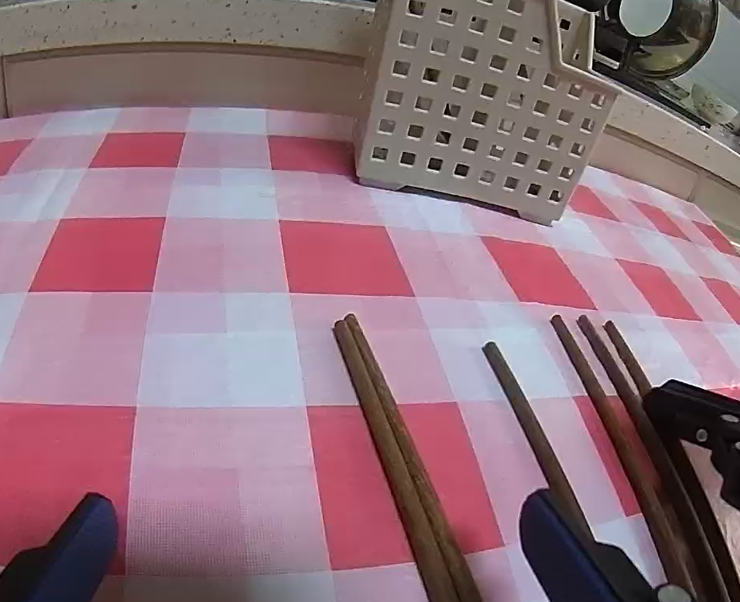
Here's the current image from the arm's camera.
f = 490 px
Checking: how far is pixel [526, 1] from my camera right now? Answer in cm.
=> 21.7 centimetres
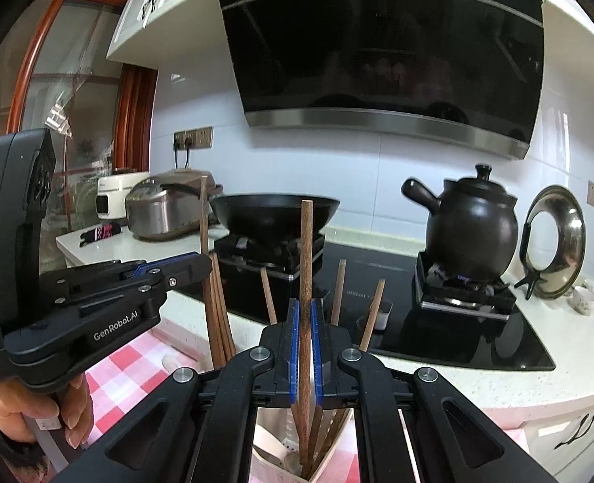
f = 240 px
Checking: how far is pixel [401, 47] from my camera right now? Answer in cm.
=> 41.9 centimetres
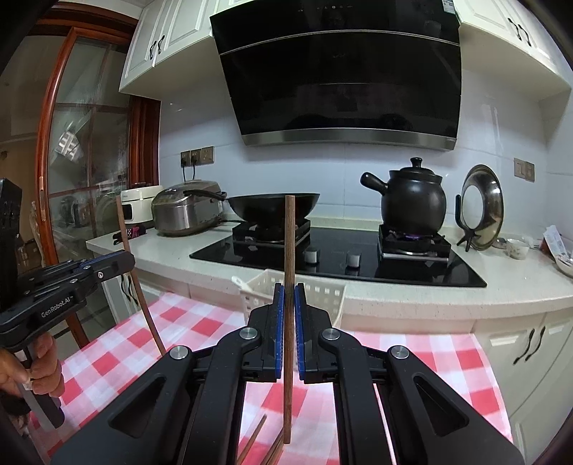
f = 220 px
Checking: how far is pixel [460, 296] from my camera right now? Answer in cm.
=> 33.9 centimetres
